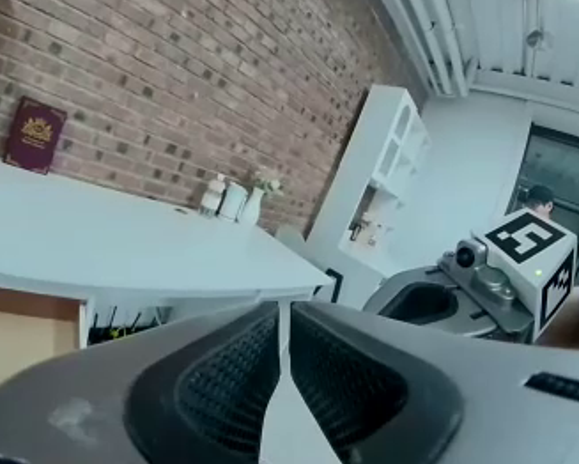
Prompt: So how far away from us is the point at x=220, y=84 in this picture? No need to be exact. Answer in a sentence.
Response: The distance between the camera and the point at x=220, y=84 comes out to 1.0 metres.

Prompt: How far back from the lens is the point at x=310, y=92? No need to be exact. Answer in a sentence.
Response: The camera sees the point at x=310, y=92 at a depth of 1.4 metres.

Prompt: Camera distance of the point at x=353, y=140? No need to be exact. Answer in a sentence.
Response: The distance between the lens and the point at x=353, y=140 is 1.8 metres.

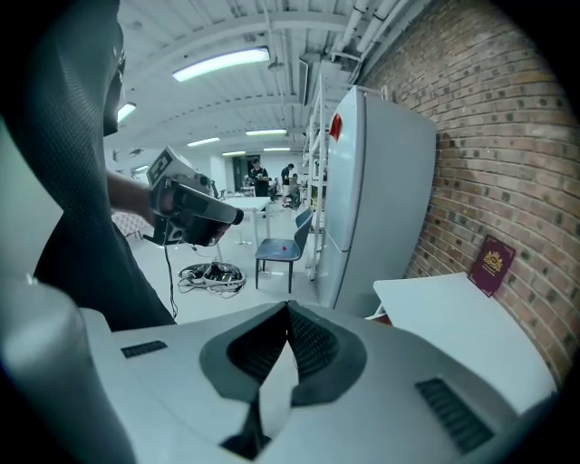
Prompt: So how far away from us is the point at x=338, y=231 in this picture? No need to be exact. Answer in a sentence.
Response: The distance between the camera and the point at x=338, y=231 comes out to 0.8 metres.

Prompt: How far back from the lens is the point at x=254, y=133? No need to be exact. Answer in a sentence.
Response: The camera sees the point at x=254, y=133 at a depth of 3.5 metres.

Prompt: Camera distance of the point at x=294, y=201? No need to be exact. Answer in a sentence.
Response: The distance between the lens and the point at x=294, y=201 is 4.4 metres.

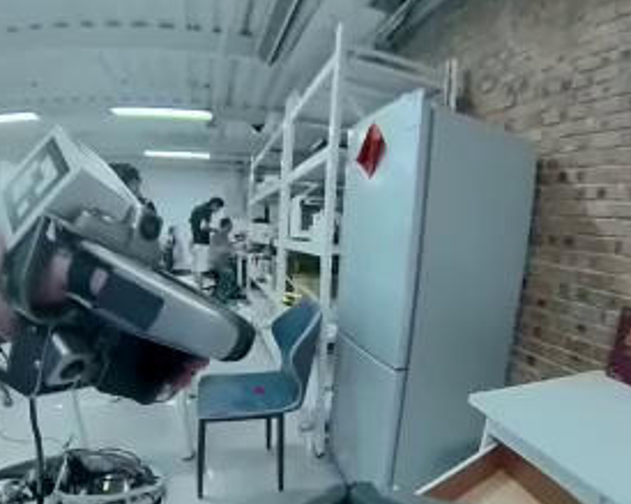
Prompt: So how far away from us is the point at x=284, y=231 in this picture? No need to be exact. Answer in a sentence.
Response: The distance between the camera and the point at x=284, y=231 comes out to 2.3 metres.

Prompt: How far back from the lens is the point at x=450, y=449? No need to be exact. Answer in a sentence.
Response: The camera sees the point at x=450, y=449 at a depth of 1.1 metres.

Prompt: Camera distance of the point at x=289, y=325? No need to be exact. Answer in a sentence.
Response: The distance between the lens and the point at x=289, y=325 is 1.5 metres.

